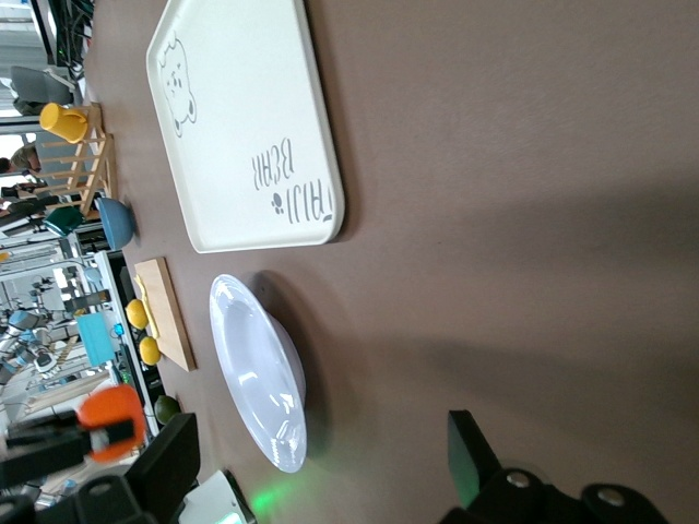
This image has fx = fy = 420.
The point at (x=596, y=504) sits 92 mm from the camera.
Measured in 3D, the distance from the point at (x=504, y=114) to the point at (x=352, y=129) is 110 mm.
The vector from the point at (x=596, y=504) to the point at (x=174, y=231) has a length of 725 mm.
